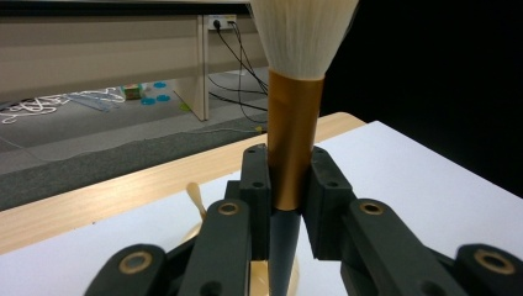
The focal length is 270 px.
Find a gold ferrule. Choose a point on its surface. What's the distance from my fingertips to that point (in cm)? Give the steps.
Where the fingertips would meet: pixel (284, 165), depth ≈ 11.4 cm
Gold ferrule: pixel (295, 95), depth ≈ 7.7 cm
Forward = object depth − fingertip depth = 7.7 − 11.4 = -3.7 cm
Right of the fingertips ≈ 0.0 cm
Down from the fingertips ≈ -2.3 cm
Total distance = √(forward² + right² + down²) = √((-3.7)² + 0.0² + (-2.3)²) = 4.4 cm
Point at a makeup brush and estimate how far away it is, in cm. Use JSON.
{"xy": [302, 26], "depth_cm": 6.5}
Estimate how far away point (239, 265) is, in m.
0.052
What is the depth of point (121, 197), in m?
0.398
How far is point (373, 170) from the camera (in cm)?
47.6
